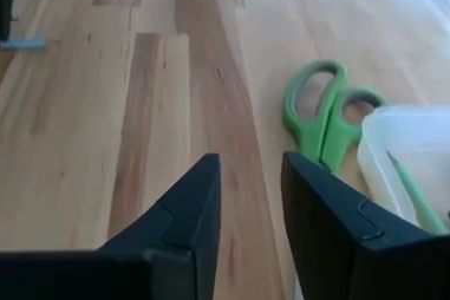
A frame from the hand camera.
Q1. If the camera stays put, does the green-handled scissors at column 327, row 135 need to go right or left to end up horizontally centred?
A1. left

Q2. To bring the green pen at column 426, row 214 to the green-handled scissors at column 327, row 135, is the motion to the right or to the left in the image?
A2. left

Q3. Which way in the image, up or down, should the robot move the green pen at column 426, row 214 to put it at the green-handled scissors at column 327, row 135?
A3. up

